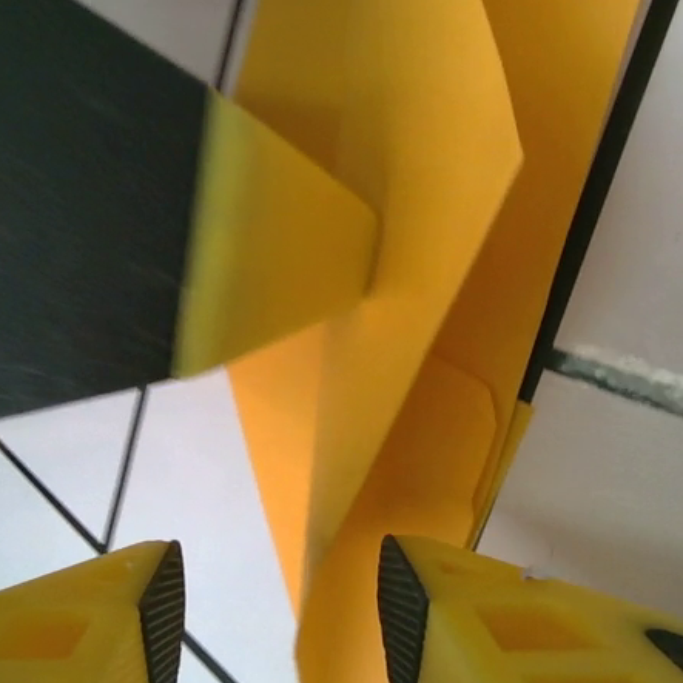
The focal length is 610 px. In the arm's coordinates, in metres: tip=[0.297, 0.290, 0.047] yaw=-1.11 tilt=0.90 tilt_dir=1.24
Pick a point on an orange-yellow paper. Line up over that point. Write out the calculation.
Orange-yellow paper: at (398, 76)
Going straight down, the gripper lands at: (338, 555)
Offset right in the picture ≈ 0.011 m
Offset up in the picture ≈ 0.086 m
Picture right, in the arm's axes = (cos(yaw), sin(yaw)) = (cos(-1.11), sin(-1.11)) = (0.445, -0.896)
Picture up, in the arm's axes = (-sin(yaw), cos(yaw)) = (0.896, 0.445)
Move = offset right × picture right + offset up × picture up = 0.011 × (0.445, -0.896) + 0.086 × (0.896, 0.445) = (0.082, 0.028) m
Target = tip + move = (0.297, 0.290) + (0.082, 0.028) = (0.379, 0.318) m
Length of the move = √(0.082² + 0.028²) = 0.087 m
Lined up already (within 0.02 m)? 0.087 ≥ 0.02, so no
